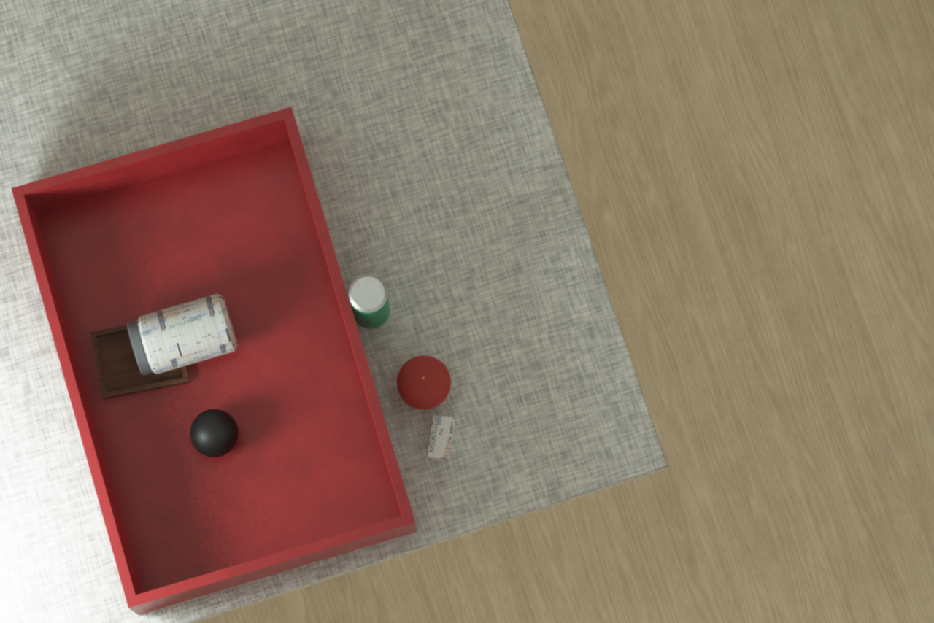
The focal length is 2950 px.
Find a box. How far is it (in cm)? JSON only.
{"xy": [441, 438], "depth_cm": 407.2}
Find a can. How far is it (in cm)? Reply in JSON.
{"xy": [369, 301], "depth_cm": 399.5}
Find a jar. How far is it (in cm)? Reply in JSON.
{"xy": [182, 335], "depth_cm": 403.2}
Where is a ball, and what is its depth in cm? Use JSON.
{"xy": [214, 432], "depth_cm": 402.8}
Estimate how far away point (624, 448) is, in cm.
409.4
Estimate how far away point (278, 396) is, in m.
4.104
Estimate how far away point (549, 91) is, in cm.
488.7
